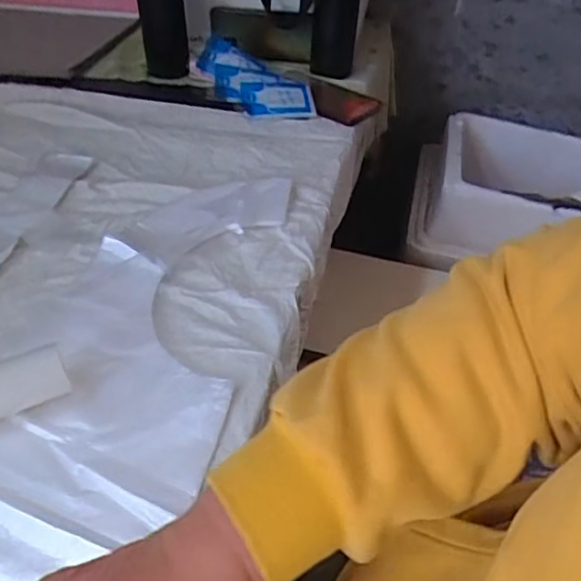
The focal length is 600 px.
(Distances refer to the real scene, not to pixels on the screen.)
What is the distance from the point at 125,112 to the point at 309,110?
9.06 inches

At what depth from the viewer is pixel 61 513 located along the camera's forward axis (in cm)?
37.8

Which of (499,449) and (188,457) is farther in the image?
(188,457)

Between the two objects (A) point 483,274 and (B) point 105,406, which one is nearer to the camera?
(A) point 483,274

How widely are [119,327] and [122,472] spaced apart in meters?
0.14

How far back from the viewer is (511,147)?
101.8 centimetres

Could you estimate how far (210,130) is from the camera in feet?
2.36

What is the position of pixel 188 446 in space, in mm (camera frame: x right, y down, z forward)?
(-71, 108, 414)

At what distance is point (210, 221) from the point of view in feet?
1.86

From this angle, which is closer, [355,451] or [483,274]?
[355,451]

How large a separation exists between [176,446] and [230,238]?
0.756ft

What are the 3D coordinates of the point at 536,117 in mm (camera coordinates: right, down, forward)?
(430, -303, 1043)

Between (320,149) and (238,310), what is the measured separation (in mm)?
270

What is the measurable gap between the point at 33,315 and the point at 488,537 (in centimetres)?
38.8

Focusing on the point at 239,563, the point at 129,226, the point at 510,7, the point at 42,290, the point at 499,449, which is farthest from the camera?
the point at 510,7

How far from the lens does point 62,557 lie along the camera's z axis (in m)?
0.36

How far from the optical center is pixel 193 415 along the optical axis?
0.43 metres

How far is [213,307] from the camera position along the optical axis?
51.8 cm

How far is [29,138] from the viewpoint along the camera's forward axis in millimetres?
702

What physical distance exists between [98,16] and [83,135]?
11.55 inches

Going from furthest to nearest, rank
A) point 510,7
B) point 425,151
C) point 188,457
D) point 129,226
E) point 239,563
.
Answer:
point 425,151 → point 510,7 → point 129,226 → point 188,457 → point 239,563

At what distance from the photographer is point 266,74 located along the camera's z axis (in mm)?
794

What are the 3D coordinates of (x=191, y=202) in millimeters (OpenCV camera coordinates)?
(-101, -90, 610)
